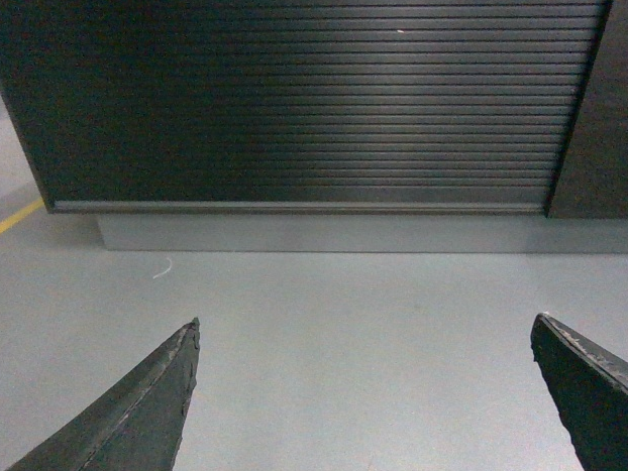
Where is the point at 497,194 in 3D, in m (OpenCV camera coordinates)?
(0.473, -0.107, 1.033)

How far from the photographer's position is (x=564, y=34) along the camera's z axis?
2.769 ft

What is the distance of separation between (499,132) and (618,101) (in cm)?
25.5

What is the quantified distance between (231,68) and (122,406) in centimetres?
96.6

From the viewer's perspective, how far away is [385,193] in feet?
3.469

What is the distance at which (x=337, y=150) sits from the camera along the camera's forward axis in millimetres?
997

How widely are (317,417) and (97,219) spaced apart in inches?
37.67

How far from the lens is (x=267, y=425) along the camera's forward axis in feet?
2.417

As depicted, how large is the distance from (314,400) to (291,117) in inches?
24.99

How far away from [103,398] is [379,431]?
73.5 cm

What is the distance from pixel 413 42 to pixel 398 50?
35mm

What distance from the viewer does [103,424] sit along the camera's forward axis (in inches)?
2.73

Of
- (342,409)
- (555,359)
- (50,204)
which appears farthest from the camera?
(50,204)

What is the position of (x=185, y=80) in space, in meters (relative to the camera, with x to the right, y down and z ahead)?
(-0.297, -0.360, 0.949)

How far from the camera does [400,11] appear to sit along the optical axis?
2.729ft

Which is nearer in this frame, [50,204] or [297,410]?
[297,410]

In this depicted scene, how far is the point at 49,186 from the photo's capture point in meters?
1.126

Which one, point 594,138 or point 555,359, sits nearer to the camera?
point 555,359

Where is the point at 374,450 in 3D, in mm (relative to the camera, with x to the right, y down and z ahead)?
(104, 371, 689)

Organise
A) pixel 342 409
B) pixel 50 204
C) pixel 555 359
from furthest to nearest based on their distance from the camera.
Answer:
pixel 50 204 > pixel 342 409 > pixel 555 359

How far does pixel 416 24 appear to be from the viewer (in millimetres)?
835

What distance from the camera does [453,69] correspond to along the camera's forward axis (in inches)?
34.41
